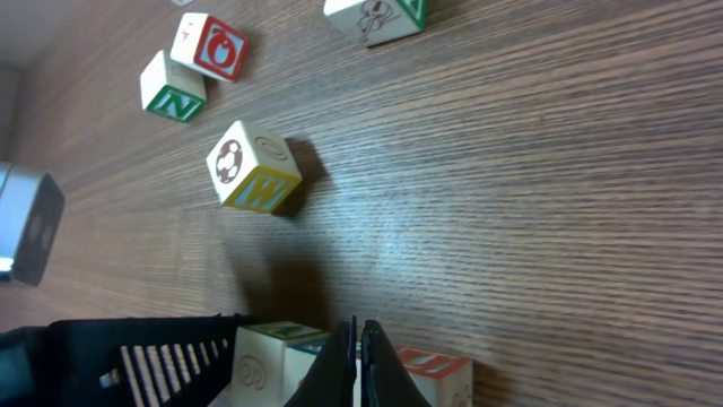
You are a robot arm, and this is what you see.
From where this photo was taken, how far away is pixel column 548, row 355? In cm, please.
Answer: 11.0 cm
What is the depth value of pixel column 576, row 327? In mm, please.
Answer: 107 mm
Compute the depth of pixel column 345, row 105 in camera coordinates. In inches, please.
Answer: 6.9 in
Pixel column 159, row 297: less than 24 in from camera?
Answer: Yep
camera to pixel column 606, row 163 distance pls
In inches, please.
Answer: 4.3 in
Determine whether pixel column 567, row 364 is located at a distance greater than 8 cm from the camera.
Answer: Yep
